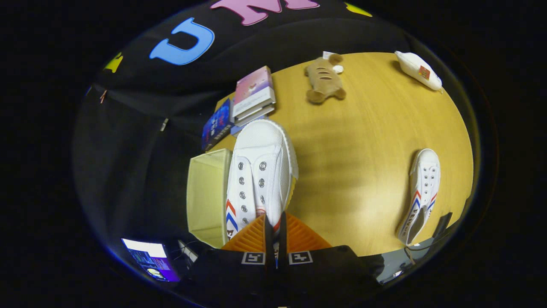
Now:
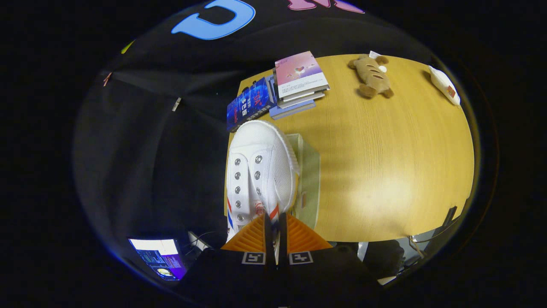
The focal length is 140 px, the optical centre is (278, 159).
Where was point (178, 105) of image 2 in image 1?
[165, 126]
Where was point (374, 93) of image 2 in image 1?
[323, 97]
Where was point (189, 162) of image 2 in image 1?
[175, 178]
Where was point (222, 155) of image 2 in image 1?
hidden
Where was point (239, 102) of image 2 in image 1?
[210, 123]
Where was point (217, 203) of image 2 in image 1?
hidden
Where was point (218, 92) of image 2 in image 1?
[200, 112]
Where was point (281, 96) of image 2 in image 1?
[234, 116]
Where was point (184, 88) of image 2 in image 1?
[170, 109]
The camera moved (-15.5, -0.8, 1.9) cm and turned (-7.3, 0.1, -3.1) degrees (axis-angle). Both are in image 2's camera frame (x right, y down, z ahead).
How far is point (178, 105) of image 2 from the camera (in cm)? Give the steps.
Match in image 1: (165, 126)
Lens distortion: too large to triangulate
Depth by eye ≈ 75.8 cm
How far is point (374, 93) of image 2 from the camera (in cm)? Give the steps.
Match in image 1: (323, 97)
Lens distortion: too large to triangulate
Depth by eye ≈ 30.4 cm
